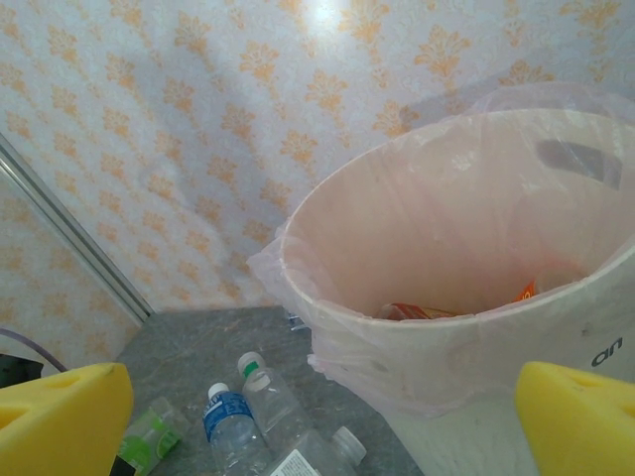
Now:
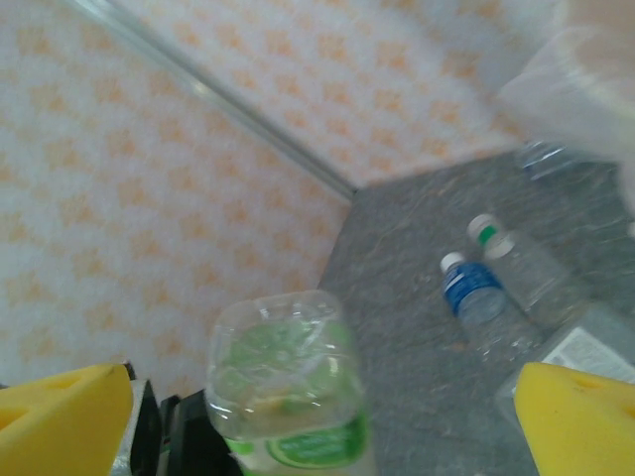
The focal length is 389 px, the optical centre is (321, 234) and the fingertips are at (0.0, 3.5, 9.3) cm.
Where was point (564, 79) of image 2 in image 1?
[276, 262]
